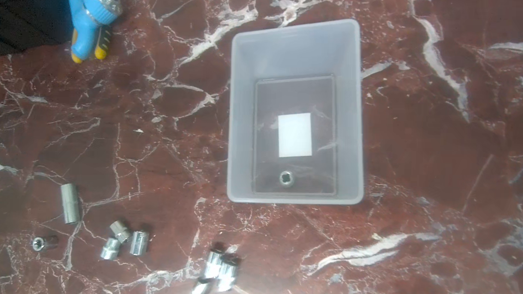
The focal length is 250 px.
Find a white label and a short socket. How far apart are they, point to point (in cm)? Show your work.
White label: pixel (295, 123), depth ~ 28.4 cm
Short socket: pixel (118, 228), depth ~ 30.4 cm
Gap across the image ~ 23.7 cm
Depth gap = 30.4 - 28.4 = 2.0 cm
Straight-line distance = sqrt(gap across the image**2 + depth gap**2) = sqrt(23.7**2 + 2.0**2) = 23.8 cm
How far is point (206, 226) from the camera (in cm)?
29.5
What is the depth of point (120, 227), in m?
0.304
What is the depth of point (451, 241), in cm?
24.0
